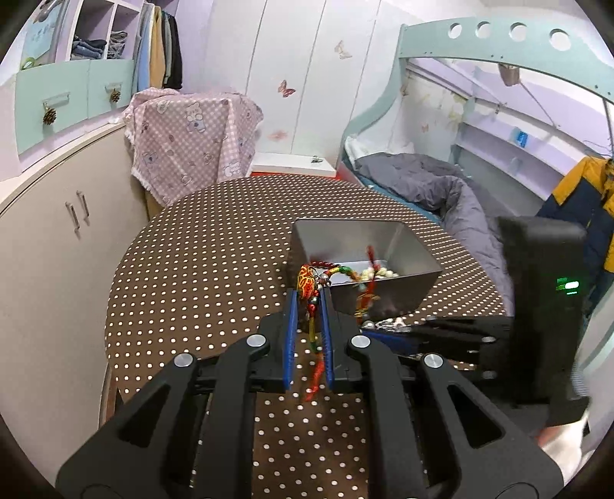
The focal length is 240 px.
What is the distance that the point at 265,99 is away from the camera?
4.635ft

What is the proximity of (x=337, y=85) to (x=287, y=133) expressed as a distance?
1.673 feet

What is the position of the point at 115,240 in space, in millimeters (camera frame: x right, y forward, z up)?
(-761, 708, -10)

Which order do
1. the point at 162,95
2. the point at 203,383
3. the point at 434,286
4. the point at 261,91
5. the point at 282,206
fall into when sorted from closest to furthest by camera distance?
the point at 203,383 < the point at 434,286 < the point at 282,206 < the point at 162,95 < the point at 261,91

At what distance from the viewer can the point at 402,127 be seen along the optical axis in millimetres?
1676

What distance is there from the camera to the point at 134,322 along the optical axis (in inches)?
6.64

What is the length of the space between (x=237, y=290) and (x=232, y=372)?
0.593 ft

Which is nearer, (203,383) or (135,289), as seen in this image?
(203,383)

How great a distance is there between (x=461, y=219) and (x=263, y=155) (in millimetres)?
1300

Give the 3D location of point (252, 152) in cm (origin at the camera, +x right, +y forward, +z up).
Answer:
(-34.0, 135.7, 51.6)

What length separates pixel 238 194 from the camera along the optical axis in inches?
15.72

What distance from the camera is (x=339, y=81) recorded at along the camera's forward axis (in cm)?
141.0

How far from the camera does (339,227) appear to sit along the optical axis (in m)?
0.260

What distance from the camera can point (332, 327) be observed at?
0.281 feet

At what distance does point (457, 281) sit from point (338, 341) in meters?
0.320

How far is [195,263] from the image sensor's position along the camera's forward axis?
0.823ft

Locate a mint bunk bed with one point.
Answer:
(499,50)

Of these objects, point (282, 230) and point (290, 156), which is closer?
point (282, 230)
